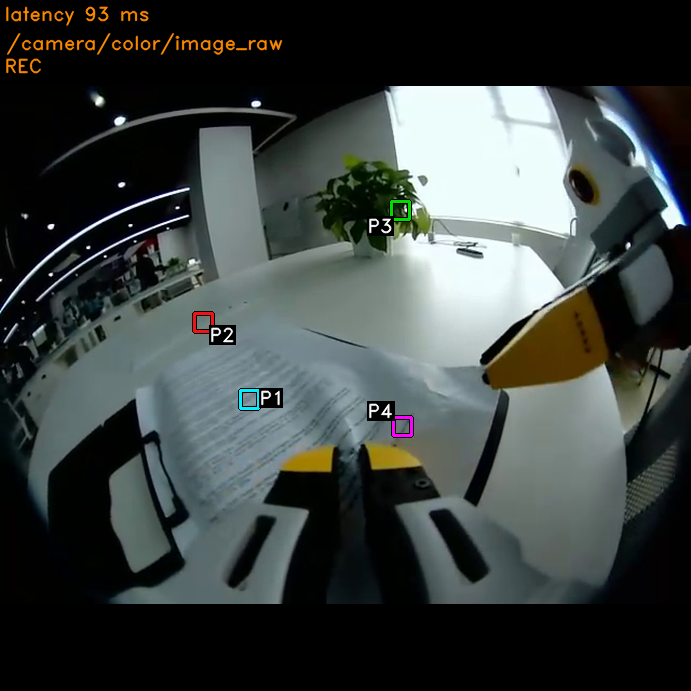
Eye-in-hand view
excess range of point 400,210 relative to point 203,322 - 172 millimeters
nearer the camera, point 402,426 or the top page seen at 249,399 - Point 402,426
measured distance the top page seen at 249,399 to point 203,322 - 302 millimeters
